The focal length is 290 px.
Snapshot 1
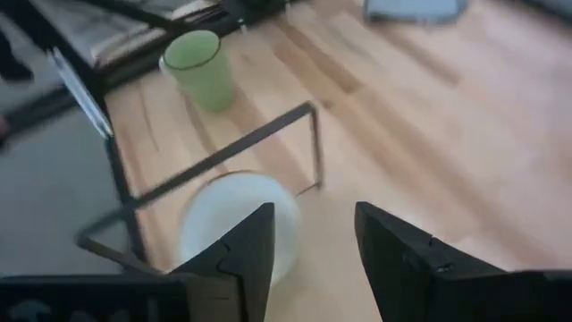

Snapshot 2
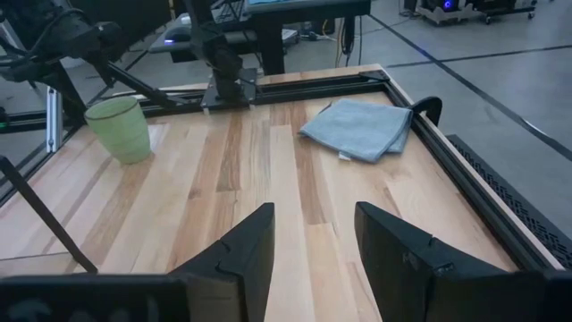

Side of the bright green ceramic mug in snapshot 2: left.
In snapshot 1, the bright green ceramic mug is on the left.
